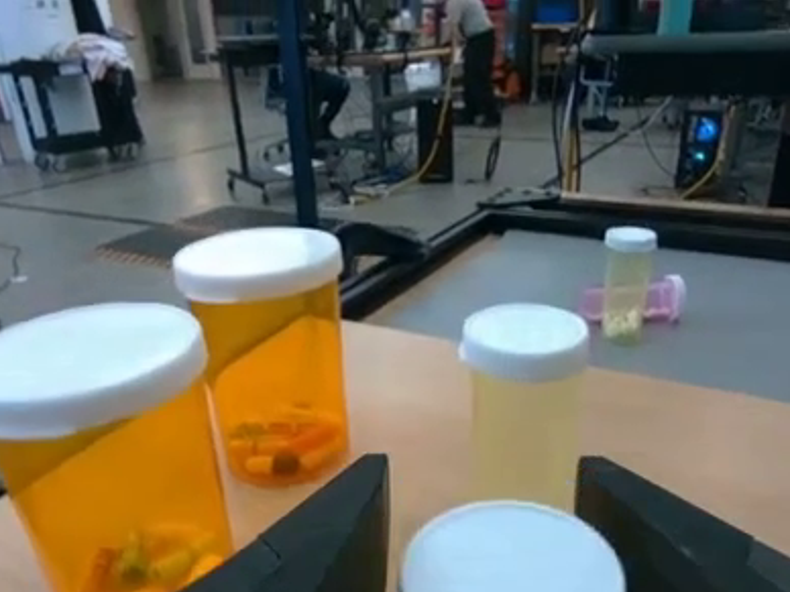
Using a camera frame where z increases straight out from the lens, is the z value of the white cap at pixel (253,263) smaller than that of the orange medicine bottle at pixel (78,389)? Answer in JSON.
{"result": "no"}
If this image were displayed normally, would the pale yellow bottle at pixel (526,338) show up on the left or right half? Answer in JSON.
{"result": "right"}
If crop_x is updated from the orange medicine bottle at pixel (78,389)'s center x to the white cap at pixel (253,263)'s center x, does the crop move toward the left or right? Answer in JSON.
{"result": "right"}
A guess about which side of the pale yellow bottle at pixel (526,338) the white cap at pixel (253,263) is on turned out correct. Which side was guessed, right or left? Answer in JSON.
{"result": "left"}
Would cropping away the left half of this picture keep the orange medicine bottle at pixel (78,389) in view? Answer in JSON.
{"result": "no"}
